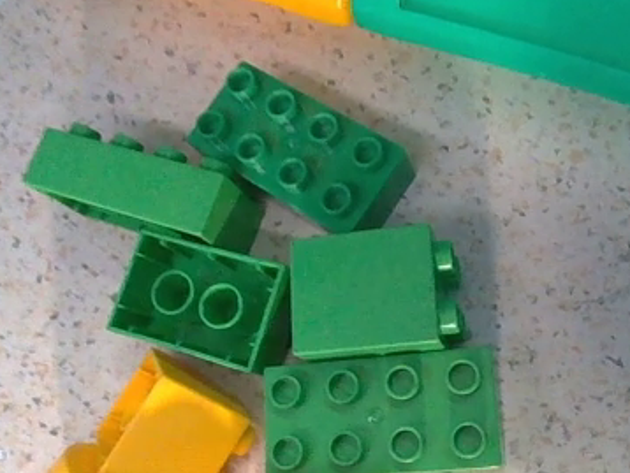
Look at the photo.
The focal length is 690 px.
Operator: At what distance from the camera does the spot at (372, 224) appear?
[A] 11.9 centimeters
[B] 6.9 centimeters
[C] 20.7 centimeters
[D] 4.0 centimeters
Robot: C
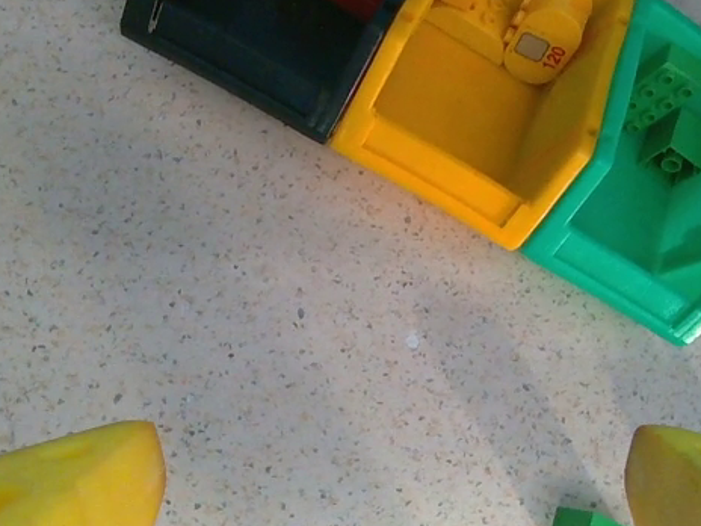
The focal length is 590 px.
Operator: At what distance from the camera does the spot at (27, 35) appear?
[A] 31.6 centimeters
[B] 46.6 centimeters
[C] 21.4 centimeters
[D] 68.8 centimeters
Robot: A
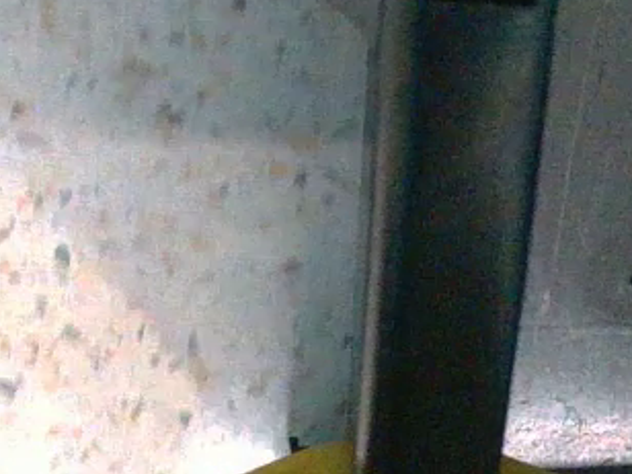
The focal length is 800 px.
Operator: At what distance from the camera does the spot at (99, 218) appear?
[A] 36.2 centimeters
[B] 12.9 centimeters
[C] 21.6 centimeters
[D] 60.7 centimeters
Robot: B
